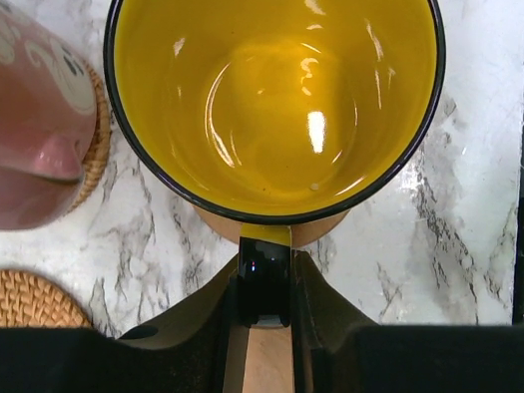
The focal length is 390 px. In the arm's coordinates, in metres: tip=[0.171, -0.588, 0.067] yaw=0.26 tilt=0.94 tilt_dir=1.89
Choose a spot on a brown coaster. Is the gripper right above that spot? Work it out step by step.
Brown coaster: pixel (3, 297)
Going straight down, the gripper lands at: (271, 259)
Error right in the image ≈ -0.143 m
Error up in the image ≈ -0.022 m
Image right, in the arm's axes = (cos(yaw), sin(yaw)) = (cos(0.26), sin(0.26)) = (0.966, 0.257)
Image up, in the arm's axes = (-sin(yaw), cos(yaw)) = (-0.257, 0.966)
Move = error right × image right + error up × image up = -0.143 × (0.966, 0.257) + (-0.022) × (-0.257, 0.966) = (-0.132, -0.058) m
Goal = tip + move = (0.171, -0.588) + (-0.132, -0.058) = (0.039, -0.646) m
Distance to move = √((-0.132)² + (-0.058)²) = 0.144 m
Lined up (within 0.02 m)? 0.144 ≥ 0.02, so no
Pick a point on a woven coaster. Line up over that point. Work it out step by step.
Woven coaster: pixel (94, 163)
Going straight down, the gripper lands at: (271, 259)
Error right in the image ≈ -0.094 m
Error up in the image ≈ 0.046 m
Image right, in the arm's axes = (cos(yaw), sin(yaw)) = (cos(0.26), sin(0.26)) = (0.966, 0.257)
Image up, in the arm's axes = (-sin(yaw), cos(yaw)) = (-0.257, 0.966)
Move = error right × image right + error up × image up = -0.094 × (0.966, 0.257) + 0.046 × (-0.257, 0.966) = (-0.103, 0.020) m
Goal = tip + move = (0.171, -0.588) + (-0.103, 0.020) = (0.068, -0.568) m
Distance to move = √((-0.103)² + 0.020²) = 0.105 m
Already lined up (within 0.02 m)? 0.105 ≥ 0.02, so no
